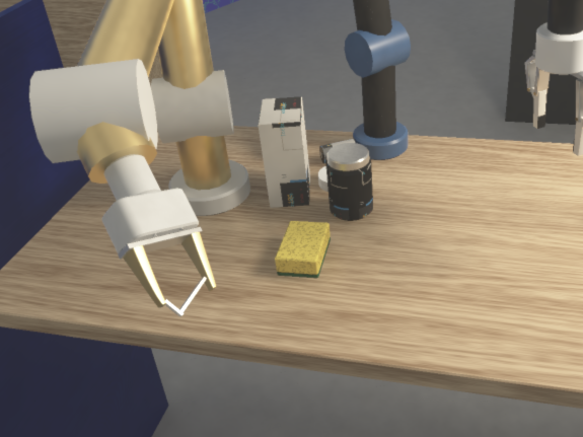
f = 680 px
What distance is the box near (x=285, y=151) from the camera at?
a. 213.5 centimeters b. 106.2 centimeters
b.
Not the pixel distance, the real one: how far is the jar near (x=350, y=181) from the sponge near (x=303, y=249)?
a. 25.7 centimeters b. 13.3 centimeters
b.
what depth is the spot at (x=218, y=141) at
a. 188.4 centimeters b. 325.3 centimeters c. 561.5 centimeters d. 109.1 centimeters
d.
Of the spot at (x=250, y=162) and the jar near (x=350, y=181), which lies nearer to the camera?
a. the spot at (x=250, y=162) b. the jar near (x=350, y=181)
b.
